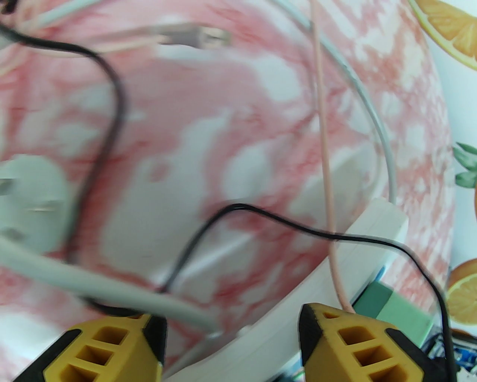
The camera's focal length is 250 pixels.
Query: If the gripper were directly over the green block seen at (x=371, y=300) but should be over the power strip seen at (x=255, y=356), which way should it shift to correct the error, left or right?
Result: Left
Query: If a scanner swept across the photo starting from its right edge, which would it reach first, the green block seen at (x=371, y=300) or the power strip seen at (x=255, y=356)?
Result: The green block
